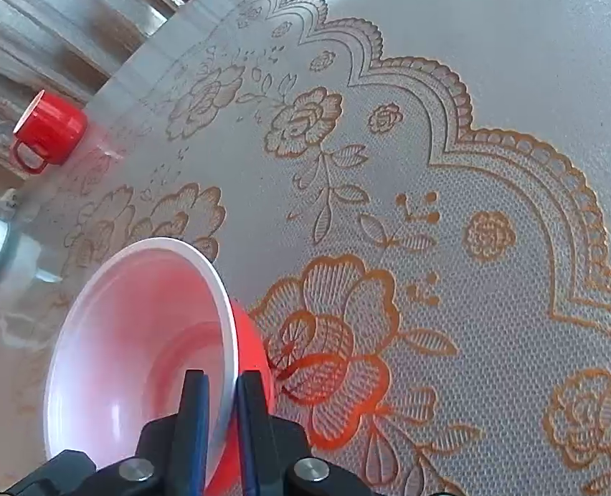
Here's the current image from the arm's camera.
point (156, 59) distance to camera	52cm
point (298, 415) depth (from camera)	17cm
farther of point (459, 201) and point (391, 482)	Point (459, 201)
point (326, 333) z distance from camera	18cm
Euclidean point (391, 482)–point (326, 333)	7cm
